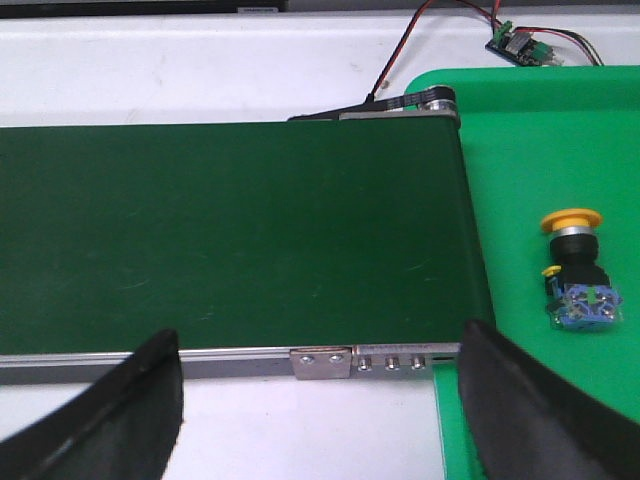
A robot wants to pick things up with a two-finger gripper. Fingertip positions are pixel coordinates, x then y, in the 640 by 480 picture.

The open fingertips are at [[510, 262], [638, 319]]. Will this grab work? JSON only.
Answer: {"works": true}

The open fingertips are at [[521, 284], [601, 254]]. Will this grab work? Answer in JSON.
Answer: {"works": true}

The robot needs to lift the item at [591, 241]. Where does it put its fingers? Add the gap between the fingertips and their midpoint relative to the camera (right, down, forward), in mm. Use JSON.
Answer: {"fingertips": [[522, 316], [606, 240]], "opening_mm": 86, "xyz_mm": [166, 32, 331]}

